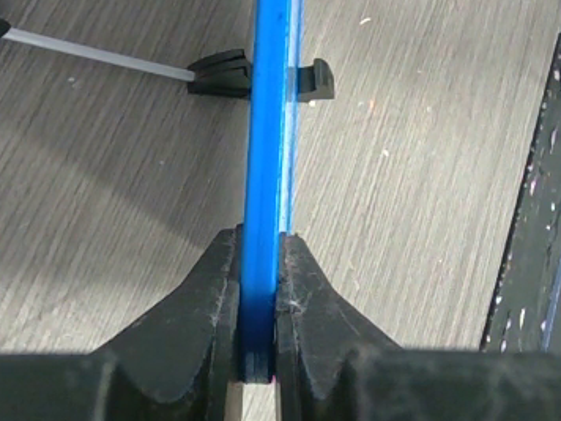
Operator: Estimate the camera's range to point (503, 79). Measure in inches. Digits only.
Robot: 18.6
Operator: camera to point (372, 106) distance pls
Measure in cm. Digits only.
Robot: 38.9
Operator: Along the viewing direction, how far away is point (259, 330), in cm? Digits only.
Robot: 11.1
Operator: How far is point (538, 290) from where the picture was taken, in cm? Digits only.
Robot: 48.6
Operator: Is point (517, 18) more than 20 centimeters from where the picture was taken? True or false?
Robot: true
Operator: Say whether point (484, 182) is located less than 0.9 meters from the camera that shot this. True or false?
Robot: true
